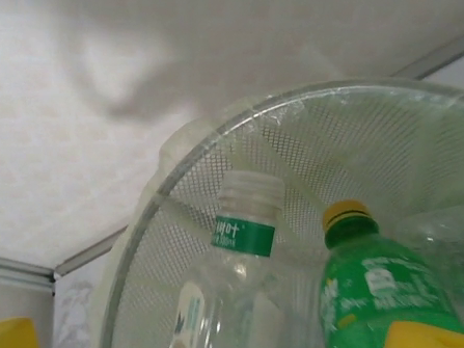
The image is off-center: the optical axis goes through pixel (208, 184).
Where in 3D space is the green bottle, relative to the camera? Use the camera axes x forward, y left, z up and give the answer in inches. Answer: (7.1, -3.0, -1.8)
